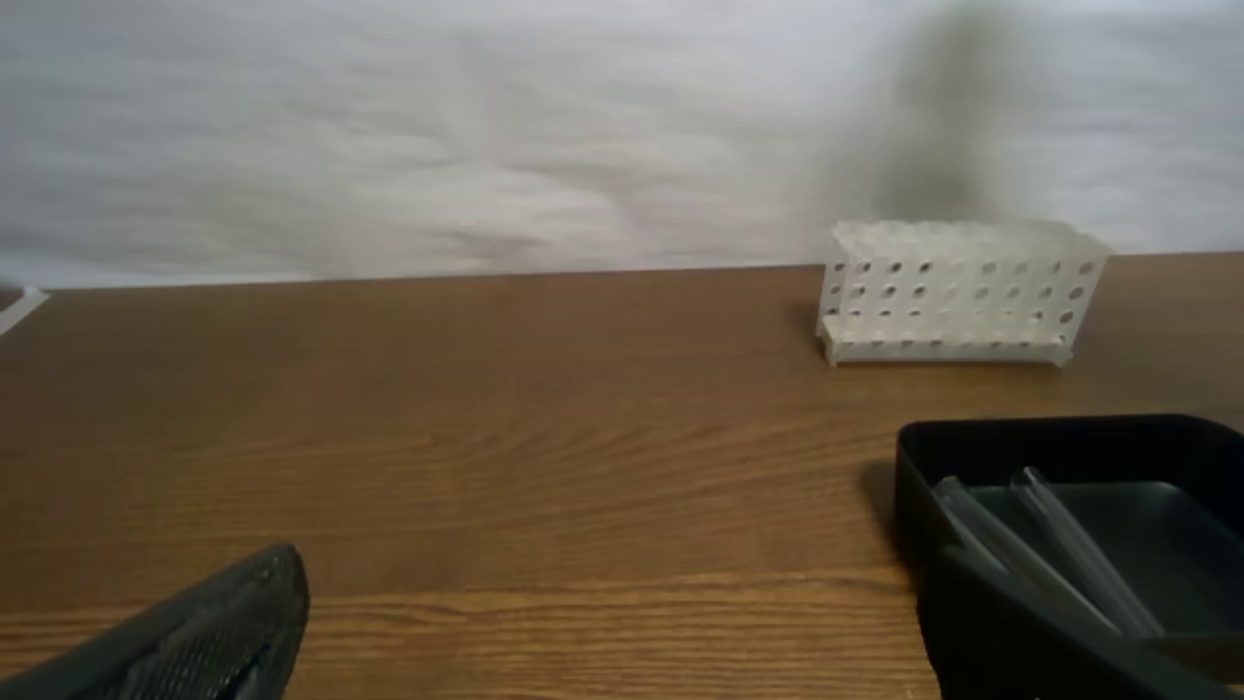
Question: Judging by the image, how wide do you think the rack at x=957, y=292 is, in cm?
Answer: 10.4 centimeters

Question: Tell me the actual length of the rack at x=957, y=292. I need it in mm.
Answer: 188 millimeters

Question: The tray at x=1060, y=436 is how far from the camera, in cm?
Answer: 34.8 centimeters

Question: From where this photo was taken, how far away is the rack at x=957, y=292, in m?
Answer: 0.458 meters

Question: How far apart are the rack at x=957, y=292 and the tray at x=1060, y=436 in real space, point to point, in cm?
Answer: 14.2 centimeters

